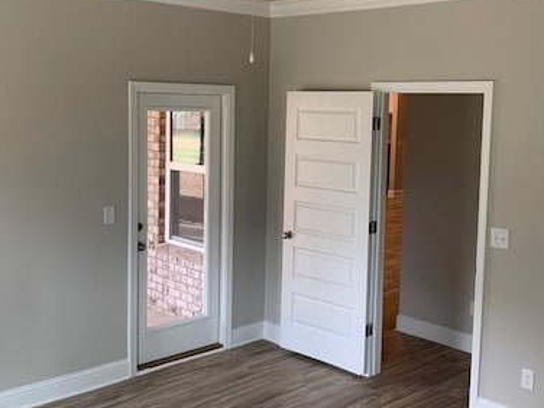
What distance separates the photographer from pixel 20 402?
14.2 feet

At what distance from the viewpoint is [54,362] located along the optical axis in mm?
4449

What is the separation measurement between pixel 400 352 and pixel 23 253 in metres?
2.98

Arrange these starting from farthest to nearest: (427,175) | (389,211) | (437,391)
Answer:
(389,211) → (427,175) → (437,391)

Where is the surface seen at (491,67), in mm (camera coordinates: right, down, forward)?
(1331, -830, 3935)

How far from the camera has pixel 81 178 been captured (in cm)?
439

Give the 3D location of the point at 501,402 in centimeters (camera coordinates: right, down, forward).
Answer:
(142, 122, 412)

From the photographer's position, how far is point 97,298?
4600 mm

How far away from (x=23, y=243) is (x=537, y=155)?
314cm

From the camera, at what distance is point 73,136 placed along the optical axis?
430 centimetres

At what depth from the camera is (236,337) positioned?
5.49m

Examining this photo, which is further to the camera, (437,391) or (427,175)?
(427,175)

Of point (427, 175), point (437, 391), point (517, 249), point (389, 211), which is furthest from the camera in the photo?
point (389, 211)

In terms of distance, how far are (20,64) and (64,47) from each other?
30cm

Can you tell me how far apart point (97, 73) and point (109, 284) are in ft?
4.72

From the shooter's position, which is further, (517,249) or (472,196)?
(472,196)

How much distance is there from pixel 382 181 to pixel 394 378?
1.45m

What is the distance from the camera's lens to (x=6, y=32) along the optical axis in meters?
3.94

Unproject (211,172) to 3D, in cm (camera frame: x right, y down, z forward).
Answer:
(-46, -24, 517)

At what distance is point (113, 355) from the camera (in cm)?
474

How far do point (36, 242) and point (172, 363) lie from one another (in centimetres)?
146

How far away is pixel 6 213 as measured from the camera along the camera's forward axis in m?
4.09

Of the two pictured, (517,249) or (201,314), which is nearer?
(517,249)
